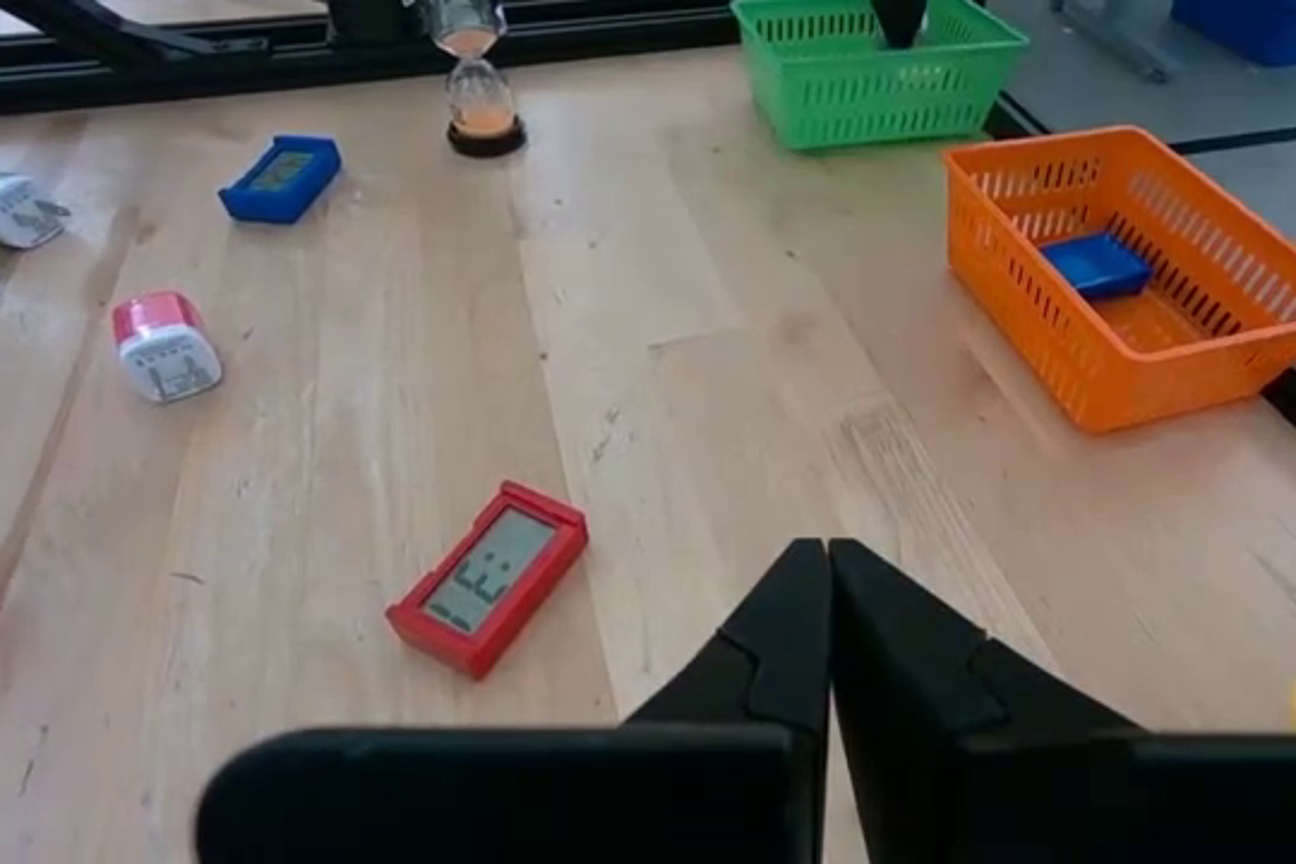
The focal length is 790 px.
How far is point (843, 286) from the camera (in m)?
0.386
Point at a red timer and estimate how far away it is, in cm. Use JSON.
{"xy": [488, 577], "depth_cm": 25.8}
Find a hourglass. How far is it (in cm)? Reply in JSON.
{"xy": [478, 97], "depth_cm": 45.0}
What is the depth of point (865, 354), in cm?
35.4
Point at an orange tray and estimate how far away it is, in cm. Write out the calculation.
Position in the image: (1150, 265)
Endpoints: (1038, 137), (1246, 397)
Span in the image = sqrt((1246 - 1038)^2 + (397 - 137)^2) = 333 px
True span: about 15.2 cm
Depth = focal length * true span / span in the image = 790 * 15.2 / 333 = 36.1 cm
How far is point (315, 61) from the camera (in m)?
0.499
